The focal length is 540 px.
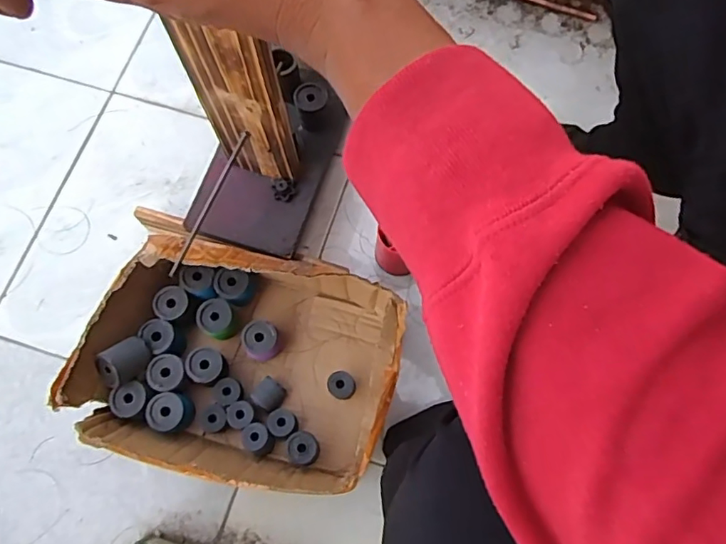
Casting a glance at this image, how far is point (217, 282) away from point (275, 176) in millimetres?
157

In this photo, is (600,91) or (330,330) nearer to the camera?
(330,330)

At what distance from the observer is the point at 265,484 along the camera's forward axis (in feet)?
1.904

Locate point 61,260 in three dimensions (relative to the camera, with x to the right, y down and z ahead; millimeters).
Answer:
(-425, -16, 760)

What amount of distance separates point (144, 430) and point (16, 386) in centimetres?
20.6

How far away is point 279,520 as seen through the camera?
0.653 meters

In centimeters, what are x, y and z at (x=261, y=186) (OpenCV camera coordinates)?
(-13.6, -11.5, 72.3)

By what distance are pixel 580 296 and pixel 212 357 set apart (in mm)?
571

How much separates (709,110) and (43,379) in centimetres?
81.1

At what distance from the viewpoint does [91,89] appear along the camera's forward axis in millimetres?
853

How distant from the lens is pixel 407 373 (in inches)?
28.31

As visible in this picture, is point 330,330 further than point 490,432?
Yes

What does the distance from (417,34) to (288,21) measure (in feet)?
0.167

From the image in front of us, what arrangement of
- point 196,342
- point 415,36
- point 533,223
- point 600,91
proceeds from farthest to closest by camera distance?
1. point 600,91
2. point 196,342
3. point 415,36
4. point 533,223

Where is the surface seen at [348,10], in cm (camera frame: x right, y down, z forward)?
(-0.5, -9.4, 19.3)

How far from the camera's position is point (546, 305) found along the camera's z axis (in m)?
0.168

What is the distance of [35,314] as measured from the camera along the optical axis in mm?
738

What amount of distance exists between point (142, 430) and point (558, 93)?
0.763 meters

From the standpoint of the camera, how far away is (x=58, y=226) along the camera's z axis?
778mm

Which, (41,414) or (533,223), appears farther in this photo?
(41,414)

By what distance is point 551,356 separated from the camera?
16.3 cm

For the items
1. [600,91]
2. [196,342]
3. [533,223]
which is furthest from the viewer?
[600,91]

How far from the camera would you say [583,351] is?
0.160 metres
